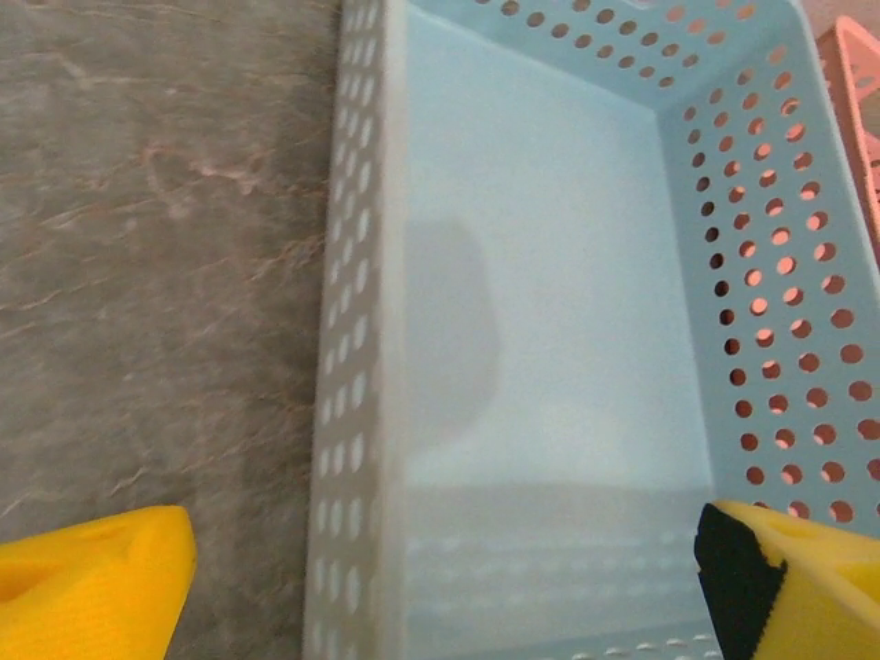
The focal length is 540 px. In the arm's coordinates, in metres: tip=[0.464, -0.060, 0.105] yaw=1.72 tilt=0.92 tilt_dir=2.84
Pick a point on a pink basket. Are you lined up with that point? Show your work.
Pink basket: at (847, 47)
Spot straight below the gripper: (353, 531)
Offset right in the image ≈ 0.253 m
Offset up in the image ≈ 0.240 m
Image right, in the arm's axes = (cos(yaw), sin(yaw)) = (cos(1.72), sin(1.72)) = (-0.149, 0.989)
Image up, in the arm's axes = (-sin(yaw), cos(yaw)) = (-0.989, -0.149)
Move = offset right × image right + offset up × image up = 0.253 × (-0.149, 0.989) + 0.240 × (-0.989, -0.149) = (-0.275, 0.214) m
Target = tip + move = (0.464, -0.060) + (-0.275, 0.214) = (0.189, 0.154) m
Distance to move = √((-0.275)² + 0.214²) = 0.348 m
Lined up (within 0.02 m)? 0.348 ≥ 0.02, so no
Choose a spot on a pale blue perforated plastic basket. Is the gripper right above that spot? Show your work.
Pale blue perforated plastic basket: at (600, 323)
Spot straight below the gripper: (353, 531)
Offset right in the image ≈ 0.130 m
Offset up in the image ≈ 0.089 m
Image right, in the arm's axes = (cos(yaw), sin(yaw)) = (cos(1.72), sin(1.72)) = (-0.149, 0.989)
Image up, in the arm's axes = (-sin(yaw), cos(yaw)) = (-0.989, -0.149)
Move = offset right × image right + offset up × image up = 0.130 × (-0.149, 0.989) + 0.089 × (-0.989, -0.149) = (-0.107, 0.115) m
Target = tip + move = (0.464, -0.060) + (-0.107, 0.115) = (0.357, 0.055) m
Distance to move = √((-0.107)² + 0.115²) = 0.157 m
Lined up (within 0.02 m)? 0.157 ≥ 0.02, so no
